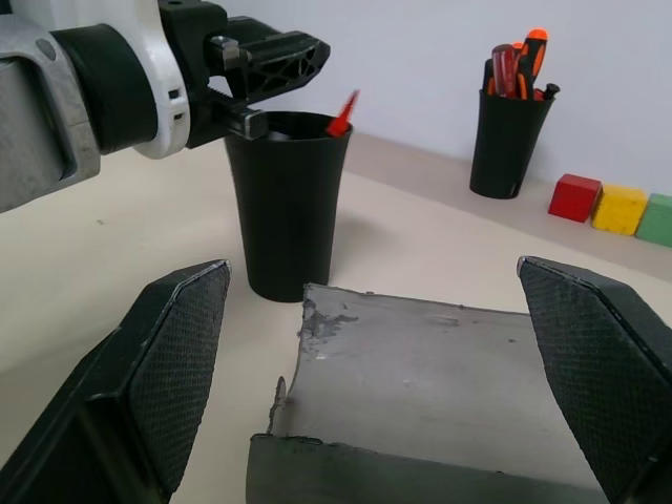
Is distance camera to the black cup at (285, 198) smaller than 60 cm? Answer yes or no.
yes
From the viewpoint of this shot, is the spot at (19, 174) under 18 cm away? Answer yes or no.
yes
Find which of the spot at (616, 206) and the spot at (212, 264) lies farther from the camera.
the spot at (616, 206)
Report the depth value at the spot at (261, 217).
around 24.6 cm
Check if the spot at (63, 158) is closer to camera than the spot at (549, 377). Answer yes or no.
no
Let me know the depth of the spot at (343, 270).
around 32.5 cm
